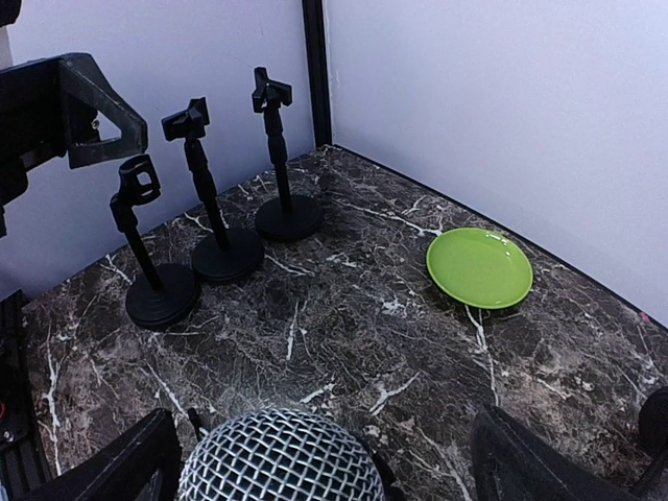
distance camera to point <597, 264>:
0.437 m.
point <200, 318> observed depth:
0.435 m.
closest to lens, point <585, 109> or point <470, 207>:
Point <585, 109>.
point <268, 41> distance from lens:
0.607 m.
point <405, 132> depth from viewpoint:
0.630 m.
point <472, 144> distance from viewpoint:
0.532 m.
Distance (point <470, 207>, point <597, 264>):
0.247 m.
